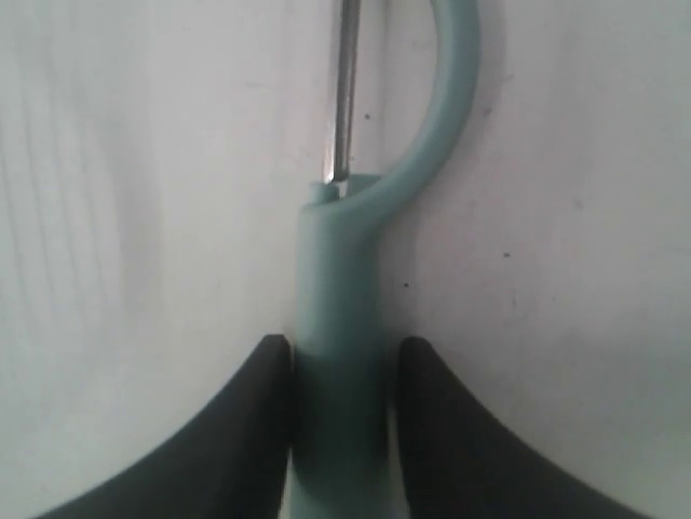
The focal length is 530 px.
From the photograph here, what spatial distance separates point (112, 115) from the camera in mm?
114

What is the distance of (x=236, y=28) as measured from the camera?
109 millimetres

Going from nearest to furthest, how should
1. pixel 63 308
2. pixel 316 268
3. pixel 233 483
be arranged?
1. pixel 233 483
2. pixel 316 268
3. pixel 63 308

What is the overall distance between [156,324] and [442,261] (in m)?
0.067

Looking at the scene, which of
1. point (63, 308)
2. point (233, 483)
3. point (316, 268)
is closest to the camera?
point (233, 483)

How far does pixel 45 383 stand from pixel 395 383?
3.29 inches

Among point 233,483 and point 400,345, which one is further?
point 400,345

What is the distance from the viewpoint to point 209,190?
116 millimetres

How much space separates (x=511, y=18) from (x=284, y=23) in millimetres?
45

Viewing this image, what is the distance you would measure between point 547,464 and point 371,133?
0.068m

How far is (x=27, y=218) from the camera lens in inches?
4.74

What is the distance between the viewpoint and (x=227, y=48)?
110 millimetres

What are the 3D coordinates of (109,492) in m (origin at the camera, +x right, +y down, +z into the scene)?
(-0.029, 0.031, 0.065)

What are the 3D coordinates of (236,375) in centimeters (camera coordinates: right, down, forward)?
(-2.0, 2.6, 10.0)

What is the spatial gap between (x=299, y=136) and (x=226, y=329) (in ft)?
0.154

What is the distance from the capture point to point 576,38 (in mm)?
104

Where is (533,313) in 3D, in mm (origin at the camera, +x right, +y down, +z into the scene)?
(41, 17, 116)

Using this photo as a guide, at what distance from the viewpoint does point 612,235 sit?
112 millimetres

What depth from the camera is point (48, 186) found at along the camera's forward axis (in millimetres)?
118

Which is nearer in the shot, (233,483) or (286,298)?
(233,483)

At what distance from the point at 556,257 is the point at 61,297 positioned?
111 millimetres

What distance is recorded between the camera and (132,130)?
0.376 feet
